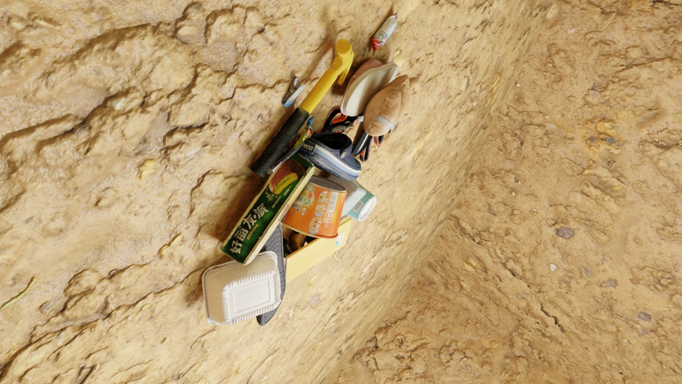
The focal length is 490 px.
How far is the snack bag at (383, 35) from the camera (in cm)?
108.2
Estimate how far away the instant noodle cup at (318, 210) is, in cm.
112.2
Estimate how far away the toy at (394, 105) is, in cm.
112.6
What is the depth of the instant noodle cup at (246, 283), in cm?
104.5
